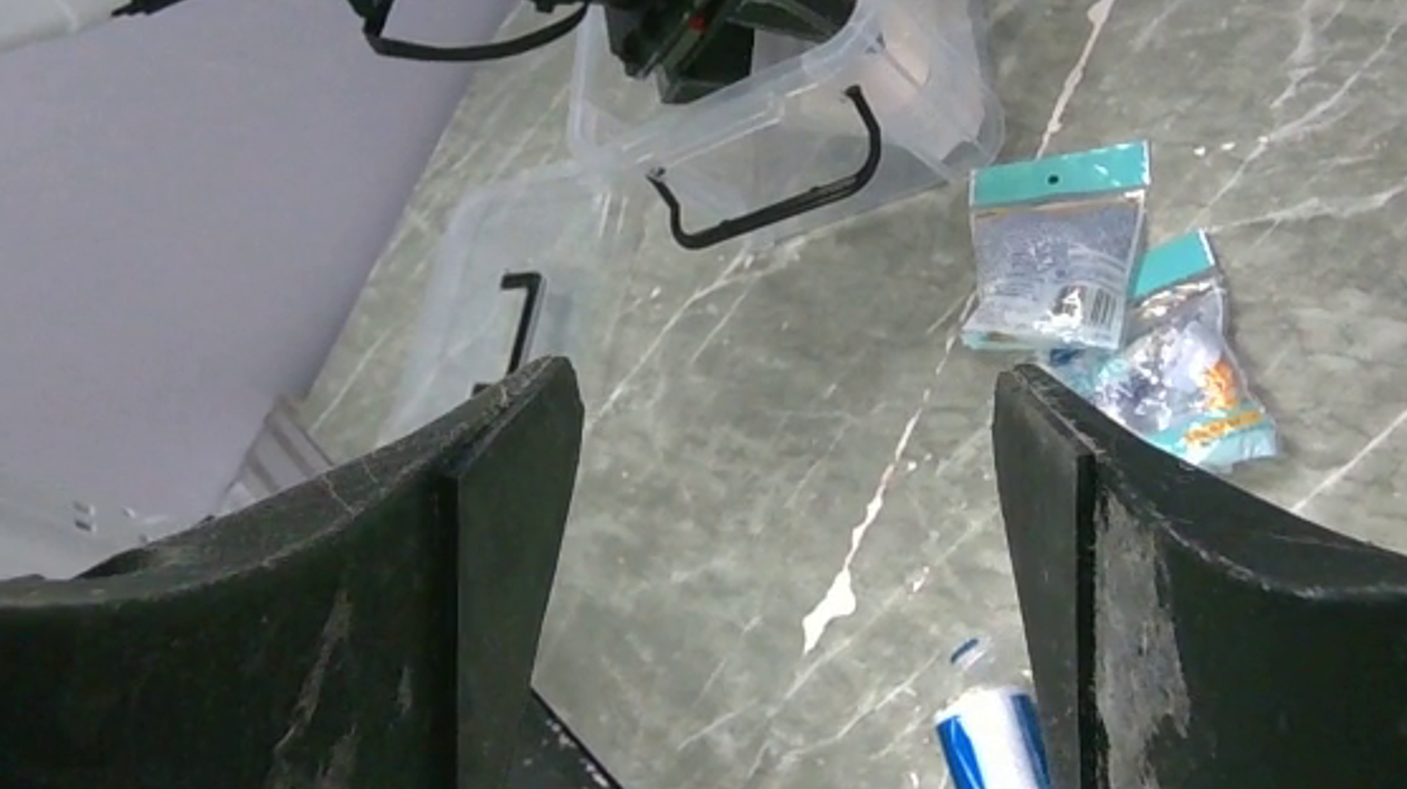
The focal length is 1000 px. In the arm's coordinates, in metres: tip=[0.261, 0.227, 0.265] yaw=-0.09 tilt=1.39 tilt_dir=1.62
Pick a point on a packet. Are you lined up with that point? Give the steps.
Packet: at (1053, 218)
Going straight down, the gripper lands at: (1252, 585)
Offset right in the image ~ -0.050 m
Offset up in the image ~ 0.148 m
Image right, in the arm's axes = (cos(yaw), sin(yaw)) = (cos(-0.09), sin(-0.09)) = (0.996, -0.090)
Image up, in the arm's axes = (-sin(yaw), cos(yaw)) = (0.090, 0.996)
Move = offset right * image right + offset up * image up = -0.050 * (0.996, -0.090) + 0.148 * (0.090, 0.996) = (-0.036, 0.152) m
Target = tip + move = (0.261, 0.227) + (-0.036, 0.152) = (0.225, 0.379) m
Distance to move = sqrt((-0.036)**2 + 0.152**2) = 0.156 m
Lined up (within 0.02 m)? 0.156 >= 0.02, so no
